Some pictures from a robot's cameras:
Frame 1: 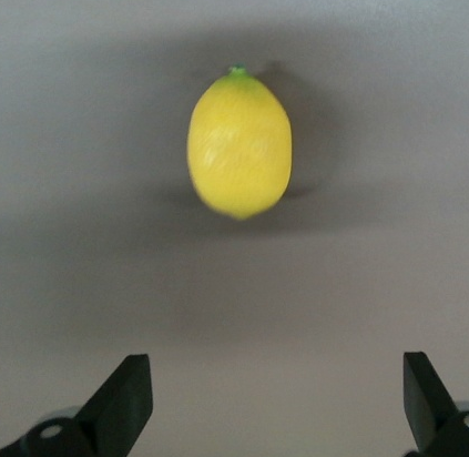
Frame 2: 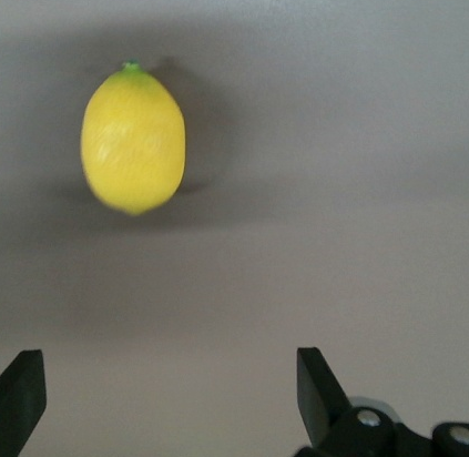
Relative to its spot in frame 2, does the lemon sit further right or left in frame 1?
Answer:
right
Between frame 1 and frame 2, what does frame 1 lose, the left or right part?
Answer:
right
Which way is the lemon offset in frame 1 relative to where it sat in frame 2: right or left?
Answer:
right
